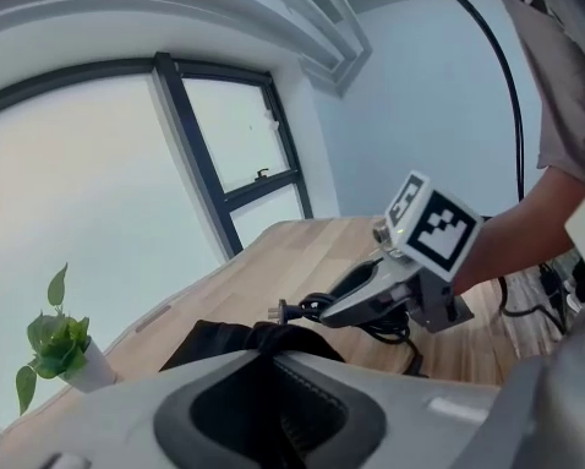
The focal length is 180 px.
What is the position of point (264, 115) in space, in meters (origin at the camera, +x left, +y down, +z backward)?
(0.180, -0.913, -1.303)

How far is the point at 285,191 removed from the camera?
57.94 inches

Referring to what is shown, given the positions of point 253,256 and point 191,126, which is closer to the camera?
point 253,256

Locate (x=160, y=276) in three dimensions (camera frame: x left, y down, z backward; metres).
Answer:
(0.610, 0.184, -0.709)

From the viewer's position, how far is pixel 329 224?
70.0cm

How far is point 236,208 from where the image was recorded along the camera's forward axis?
1030 millimetres

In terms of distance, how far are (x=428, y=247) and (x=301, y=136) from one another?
149.1 centimetres

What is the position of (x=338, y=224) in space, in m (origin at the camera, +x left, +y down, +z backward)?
(-0.167, -0.037, -0.678)

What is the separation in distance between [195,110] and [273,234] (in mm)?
798

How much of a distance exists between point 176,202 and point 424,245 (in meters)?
0.949

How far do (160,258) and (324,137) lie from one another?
1.379 metres

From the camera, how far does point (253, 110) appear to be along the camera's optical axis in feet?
3.939

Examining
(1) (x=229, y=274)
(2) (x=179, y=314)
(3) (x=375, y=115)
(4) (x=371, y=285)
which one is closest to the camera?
(4) (x=371, y=285)

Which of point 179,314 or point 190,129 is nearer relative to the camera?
point 179,314

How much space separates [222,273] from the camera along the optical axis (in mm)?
535

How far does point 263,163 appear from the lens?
128.5 centimetres

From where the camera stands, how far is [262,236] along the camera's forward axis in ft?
2.473

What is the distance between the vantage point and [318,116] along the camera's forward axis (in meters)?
1.308

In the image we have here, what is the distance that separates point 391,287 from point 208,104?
3.976 feet

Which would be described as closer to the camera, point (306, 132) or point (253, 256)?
point (253, 256)

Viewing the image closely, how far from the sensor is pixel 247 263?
0.559m

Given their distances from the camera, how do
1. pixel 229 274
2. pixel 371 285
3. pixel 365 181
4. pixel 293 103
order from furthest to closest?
pixel 365 181 > pixel 293 103 > pixel 229 274 > pixel 371 285

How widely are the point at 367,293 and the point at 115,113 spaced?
1.086 meters
